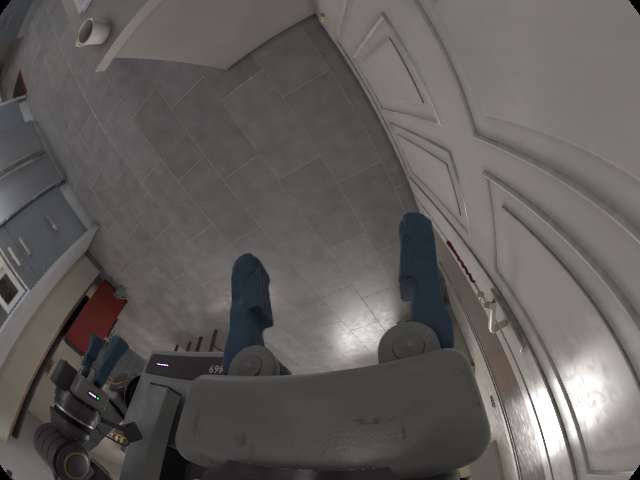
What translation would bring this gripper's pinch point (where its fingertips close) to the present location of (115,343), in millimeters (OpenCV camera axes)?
(-253, 121, 67)

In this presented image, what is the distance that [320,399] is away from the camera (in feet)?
0.132

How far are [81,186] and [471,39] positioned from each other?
8.962 feet

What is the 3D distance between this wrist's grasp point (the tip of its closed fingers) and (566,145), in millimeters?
273

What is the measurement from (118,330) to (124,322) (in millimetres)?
589

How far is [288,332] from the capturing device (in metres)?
2.317

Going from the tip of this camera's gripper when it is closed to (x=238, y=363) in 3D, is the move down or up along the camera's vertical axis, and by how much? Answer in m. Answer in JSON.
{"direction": "down", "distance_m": 0.037}

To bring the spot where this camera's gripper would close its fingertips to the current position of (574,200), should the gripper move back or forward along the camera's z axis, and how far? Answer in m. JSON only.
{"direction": "forward", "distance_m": 0.029}

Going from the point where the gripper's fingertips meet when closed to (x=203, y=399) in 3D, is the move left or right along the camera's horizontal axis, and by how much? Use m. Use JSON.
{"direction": "left", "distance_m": 0.034}

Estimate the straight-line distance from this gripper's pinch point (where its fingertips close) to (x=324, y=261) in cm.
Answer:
164.7

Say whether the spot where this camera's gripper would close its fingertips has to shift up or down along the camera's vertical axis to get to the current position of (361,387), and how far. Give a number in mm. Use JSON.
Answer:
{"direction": "down", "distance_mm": 24}

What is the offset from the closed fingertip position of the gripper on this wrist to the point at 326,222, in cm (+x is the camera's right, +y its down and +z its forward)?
(3.9, -12.2, 145.0)

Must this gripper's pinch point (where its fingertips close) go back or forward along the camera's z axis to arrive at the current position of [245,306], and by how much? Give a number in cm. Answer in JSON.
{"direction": "back", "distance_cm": 3.0}

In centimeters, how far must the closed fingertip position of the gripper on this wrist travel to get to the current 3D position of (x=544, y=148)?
29.0

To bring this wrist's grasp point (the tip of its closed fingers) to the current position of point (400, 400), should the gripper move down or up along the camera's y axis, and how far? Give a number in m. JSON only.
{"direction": "down", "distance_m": 0.025}

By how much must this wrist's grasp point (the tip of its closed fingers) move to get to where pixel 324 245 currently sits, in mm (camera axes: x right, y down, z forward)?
(27, 34, 1558)

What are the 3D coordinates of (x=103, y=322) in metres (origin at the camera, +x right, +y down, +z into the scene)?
(-2.505, 0.954, 1.788)

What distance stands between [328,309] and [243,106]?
1.753 metres

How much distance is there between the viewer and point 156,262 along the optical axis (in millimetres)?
1835

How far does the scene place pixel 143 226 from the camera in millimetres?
1613
